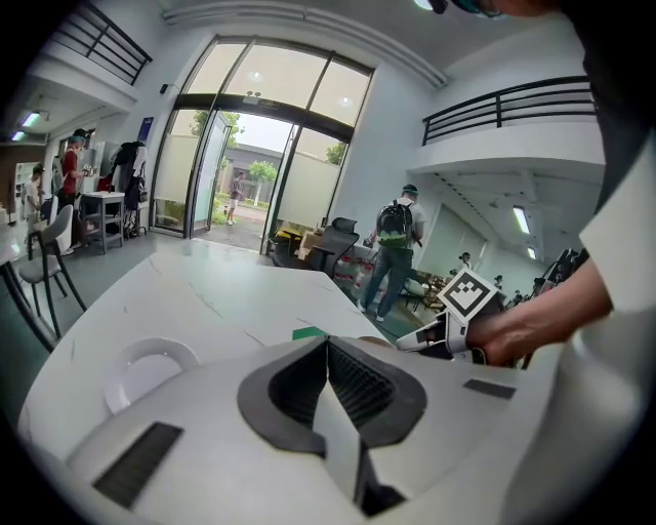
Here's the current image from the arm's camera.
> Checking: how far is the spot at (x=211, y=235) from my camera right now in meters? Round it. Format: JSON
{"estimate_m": 2.8}
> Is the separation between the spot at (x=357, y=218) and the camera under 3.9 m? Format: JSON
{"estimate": true}
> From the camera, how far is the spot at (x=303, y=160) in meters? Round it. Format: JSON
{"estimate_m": 2.5}
